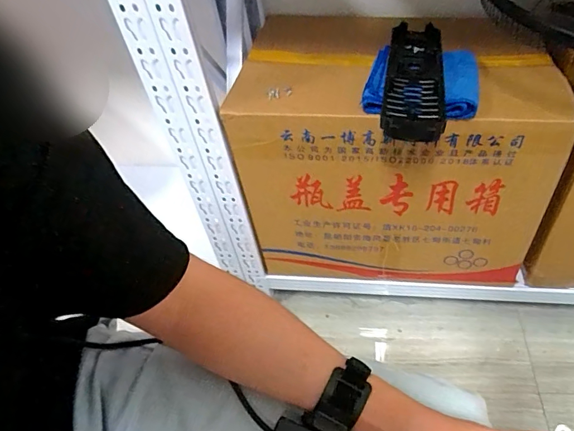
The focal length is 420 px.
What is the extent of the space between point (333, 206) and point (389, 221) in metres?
0.116

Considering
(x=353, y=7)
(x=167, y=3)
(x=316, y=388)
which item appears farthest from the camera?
(x=353, y=7)

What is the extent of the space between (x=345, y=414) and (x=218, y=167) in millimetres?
561

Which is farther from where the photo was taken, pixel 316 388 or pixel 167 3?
pixel 167 3

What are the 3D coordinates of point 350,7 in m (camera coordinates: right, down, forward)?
(0.158, -0.506, 1.006)

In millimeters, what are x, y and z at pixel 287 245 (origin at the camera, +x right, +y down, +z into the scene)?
(5, 68, 947)

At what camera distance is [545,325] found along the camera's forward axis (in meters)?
0.986

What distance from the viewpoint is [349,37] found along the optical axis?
964mm

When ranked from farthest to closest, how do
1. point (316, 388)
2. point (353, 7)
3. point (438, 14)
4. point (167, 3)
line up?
1. point (353, 7)
2. point (438, 14)
3. point (167, 3)
4. point (316, 388)

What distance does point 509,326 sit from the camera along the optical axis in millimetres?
979

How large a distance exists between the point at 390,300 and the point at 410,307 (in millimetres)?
58

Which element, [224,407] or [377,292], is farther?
[377,292]

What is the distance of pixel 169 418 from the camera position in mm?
396

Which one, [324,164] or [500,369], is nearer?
[324,164]

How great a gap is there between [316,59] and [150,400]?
64.1cm

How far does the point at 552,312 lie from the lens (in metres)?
1.000

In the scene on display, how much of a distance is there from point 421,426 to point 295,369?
113mm

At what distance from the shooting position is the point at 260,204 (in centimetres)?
86.4

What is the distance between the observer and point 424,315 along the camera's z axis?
1060 millimetres

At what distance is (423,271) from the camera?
3.037 ft

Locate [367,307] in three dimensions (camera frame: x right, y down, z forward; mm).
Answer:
(218, 247, 1102)

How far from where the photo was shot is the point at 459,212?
768mm

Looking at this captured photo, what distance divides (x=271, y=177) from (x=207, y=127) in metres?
0.144
